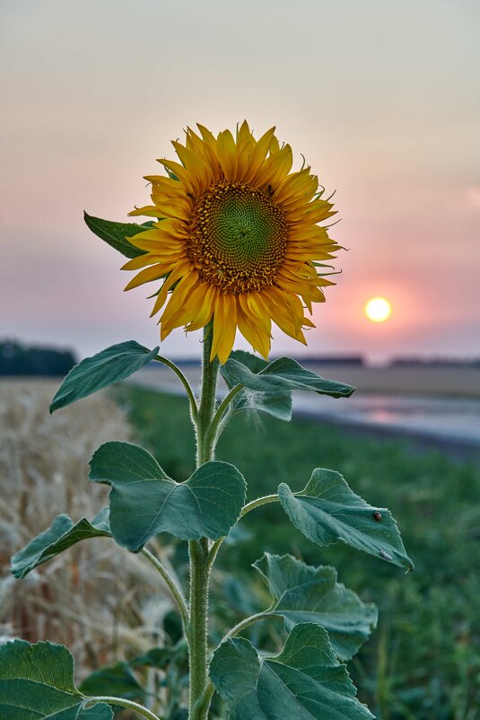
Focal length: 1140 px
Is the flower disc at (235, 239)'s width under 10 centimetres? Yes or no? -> no
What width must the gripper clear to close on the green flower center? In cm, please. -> 8.7
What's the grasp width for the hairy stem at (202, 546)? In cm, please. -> 1.6
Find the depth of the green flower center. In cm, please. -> 100.3
